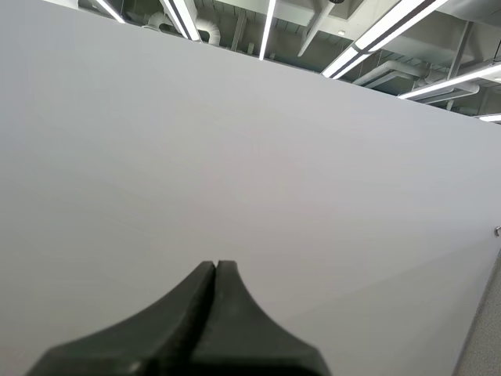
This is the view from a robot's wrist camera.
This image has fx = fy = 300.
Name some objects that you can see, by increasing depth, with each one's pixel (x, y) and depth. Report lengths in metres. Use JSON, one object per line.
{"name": "linear ceiling light", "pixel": [405, 14], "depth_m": 2.121}
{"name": "linear ceiling light", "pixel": [266, 31], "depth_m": 3.280}
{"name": "linear ceiling light", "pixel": [457, 80], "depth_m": 3.418}
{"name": "white ceiling pipe", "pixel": [470, 89], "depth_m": 3.967}
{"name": "white ceiling pipe", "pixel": [154, 22], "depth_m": 4.035}
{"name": "white ceiling pipe", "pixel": [207, 26], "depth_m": 4.067}
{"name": "white ceiling pipe", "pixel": [308, 34], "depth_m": 4.097}
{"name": "white ceiling pipe", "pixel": [384, 68], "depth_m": 4.249}
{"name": "white ceiling pipe", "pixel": [392, 74], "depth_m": 4.351}

